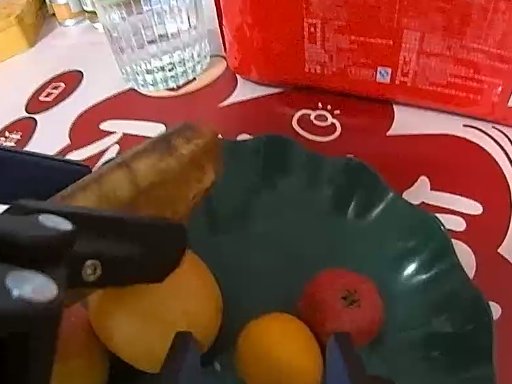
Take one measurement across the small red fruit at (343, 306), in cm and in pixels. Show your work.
Real size ≈ 3.5 cm
Opposite edges: (297, 303), (383, 310)
Size in the image = √((383 - 297)² + (310 - 303)²) = 86 px
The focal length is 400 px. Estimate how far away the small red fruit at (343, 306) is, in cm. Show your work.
Depth = focal length · real size / size in the image = 400 · 3.5 / 86 = 16.3 cm
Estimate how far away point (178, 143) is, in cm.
14.0
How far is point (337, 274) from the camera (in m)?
0.16
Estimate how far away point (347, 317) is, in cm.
15.0
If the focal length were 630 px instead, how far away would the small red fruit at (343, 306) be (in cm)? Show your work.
Depth = focal length · real size / size in the image = 630 · 3.5 / 86 = 25.6 cm
